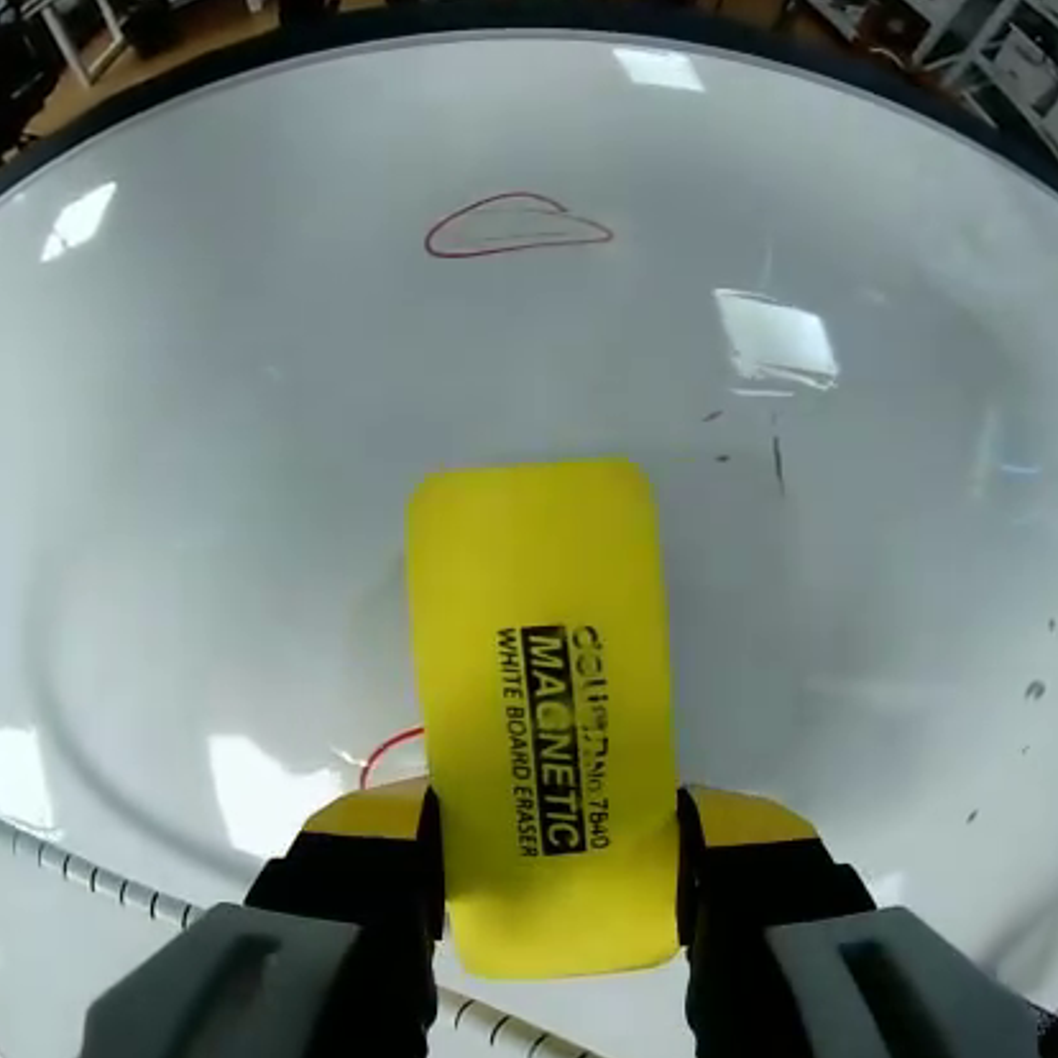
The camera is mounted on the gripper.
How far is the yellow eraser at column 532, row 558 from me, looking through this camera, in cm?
Approximately 9.8 cm.
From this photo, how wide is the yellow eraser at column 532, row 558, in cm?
It's about 4.4 cm across.
